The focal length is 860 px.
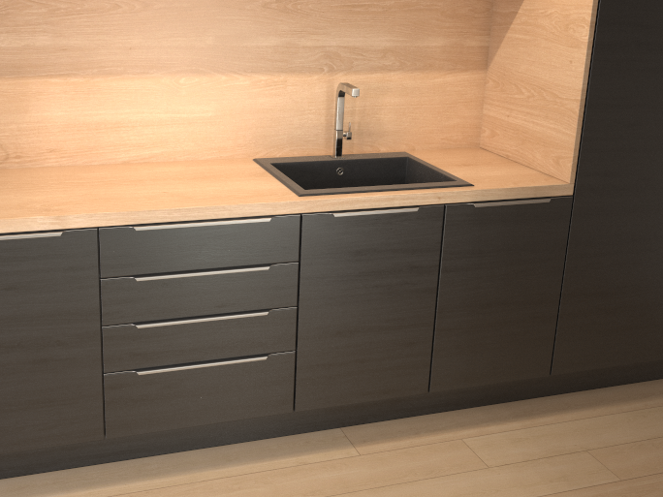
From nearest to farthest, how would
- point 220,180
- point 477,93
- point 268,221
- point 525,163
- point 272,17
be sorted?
point 268,221
point 220,180
point 272,17
point 525,163
point 477,93

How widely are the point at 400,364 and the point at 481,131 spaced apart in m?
1.08

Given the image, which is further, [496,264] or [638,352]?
[638,352]

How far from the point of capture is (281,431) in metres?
2.95

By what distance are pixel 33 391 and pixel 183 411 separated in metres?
0.47

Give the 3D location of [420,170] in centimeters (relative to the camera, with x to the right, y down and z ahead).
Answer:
(33, -29, 318)

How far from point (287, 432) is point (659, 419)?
1365 millimetres

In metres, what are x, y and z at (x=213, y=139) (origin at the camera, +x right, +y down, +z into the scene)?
(-0.43, -0.40, 3.09)

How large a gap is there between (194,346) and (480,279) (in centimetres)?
101

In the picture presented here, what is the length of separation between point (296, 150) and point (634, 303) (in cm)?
138

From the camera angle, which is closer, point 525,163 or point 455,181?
point 455,181

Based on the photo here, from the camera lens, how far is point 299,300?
9.05ft

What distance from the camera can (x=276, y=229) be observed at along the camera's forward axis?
2644 mm

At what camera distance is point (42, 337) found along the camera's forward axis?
2478 mm

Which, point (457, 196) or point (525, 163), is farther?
point (525, 163)

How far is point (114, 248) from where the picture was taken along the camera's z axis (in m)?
2.47

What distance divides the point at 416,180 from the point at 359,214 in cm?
56

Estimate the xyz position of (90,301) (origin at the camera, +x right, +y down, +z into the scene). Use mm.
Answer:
(-707, 157, 2497)

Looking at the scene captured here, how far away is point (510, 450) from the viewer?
2963mm

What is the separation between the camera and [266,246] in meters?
2.65

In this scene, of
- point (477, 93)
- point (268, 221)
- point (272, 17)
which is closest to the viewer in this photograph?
point (268, 221)

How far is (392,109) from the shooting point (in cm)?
332

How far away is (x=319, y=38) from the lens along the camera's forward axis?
312 centimetres
